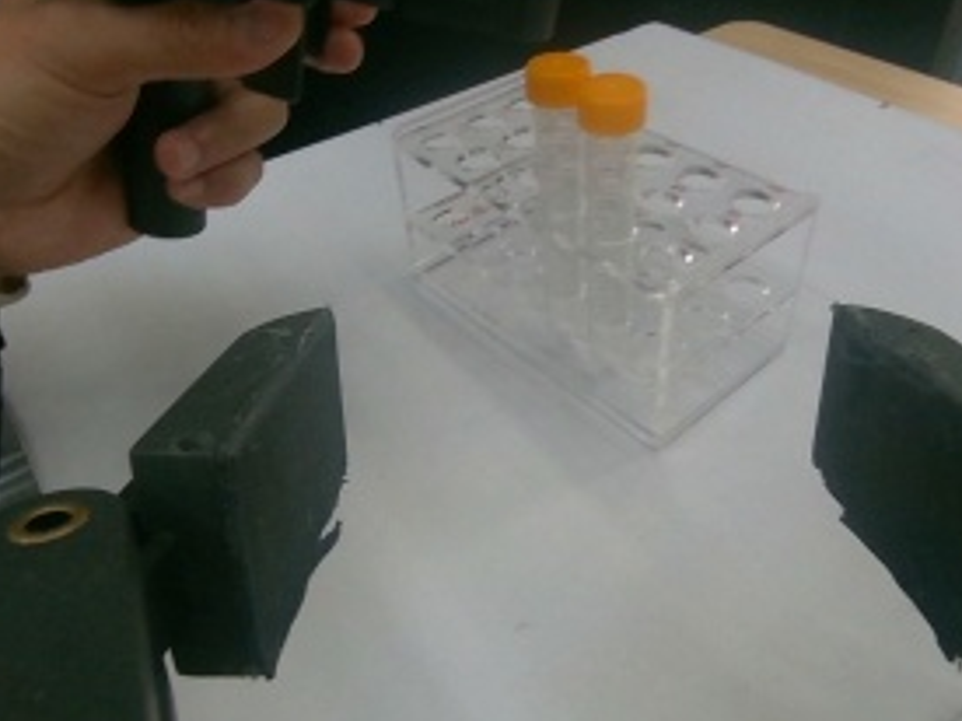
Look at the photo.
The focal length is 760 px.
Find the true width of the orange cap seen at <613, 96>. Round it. It measures about 2 cm.
